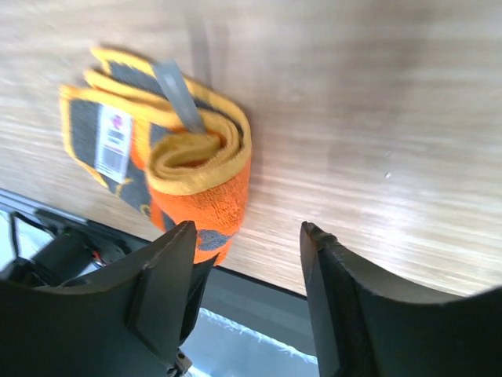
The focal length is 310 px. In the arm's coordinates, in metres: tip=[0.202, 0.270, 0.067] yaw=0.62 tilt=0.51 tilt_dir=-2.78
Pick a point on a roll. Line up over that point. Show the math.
Roll: at (200, 177)
Where the gripper would land: (290, 165)
Gap right in the picture ≈ -0.032 m
Gap up in the picture ≈ 0.012 m (measured parallel to the ground, though from here the point appears below the landing spot)
Picture right, in the arm's axes = (cos(yaw), sin(yaw)) = (cos(0.62), sin(0.62)) = (0.814, 0.581)
Picture up, in the arm's axes = (-sin(yaw), cos(yaw)) = (-0.581, 0.814)
Move = gap right × picture right + gap up × picture up = -0.032 × (0.814, 0.581) + 0.012 × (-0.581, 0.814) = (-0.033, -0.009) m
Goal = tip + move = (0.202, 0.270) + (-0.033, -0.009) = (0.169, 0.261) m
Distance to move = √((-0.033)² + (-0.009)²) = 0.034 m
Lined up already (within 0.02 m)? 0.034 ≥ 0.02, so no
